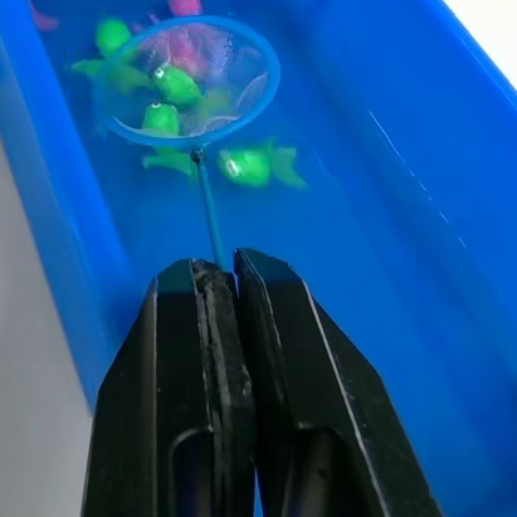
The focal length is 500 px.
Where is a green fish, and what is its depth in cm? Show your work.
Location: (177, 86)
Endpoints: (163, 96), (189, 75)
Size in pixels = √((189 - 163)² + (96 - 75)²) = 33 px
Actual size ≈ 1.3 cm
Distance = focal length · actual size / size in pixels = 500 · 1.3 / 33 = 19.7 cm
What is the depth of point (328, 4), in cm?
26.3
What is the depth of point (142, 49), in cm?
19.8
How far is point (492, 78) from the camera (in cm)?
20.9
